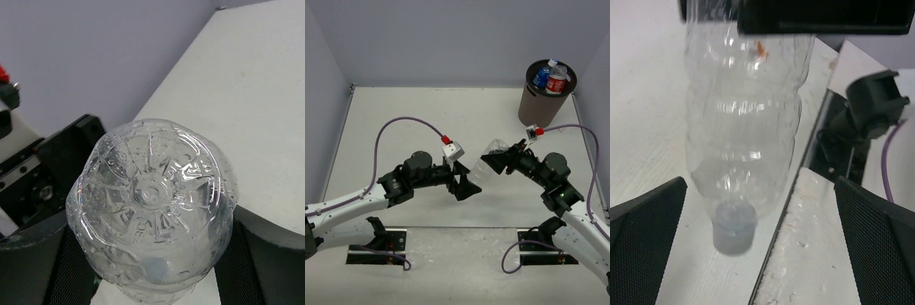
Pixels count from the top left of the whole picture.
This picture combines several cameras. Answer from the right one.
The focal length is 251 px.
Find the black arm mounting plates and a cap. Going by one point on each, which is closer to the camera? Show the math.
Black arm mounting plates: at (837, 148), depth ≈ 46.4 cm
Cap: at (734, 229), depth ≈ 34.0 cm
Compare the depths: 34.0 < 46.4
Answer: cap
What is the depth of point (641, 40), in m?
0.40
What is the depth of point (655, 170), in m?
0.33
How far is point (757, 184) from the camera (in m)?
0.38
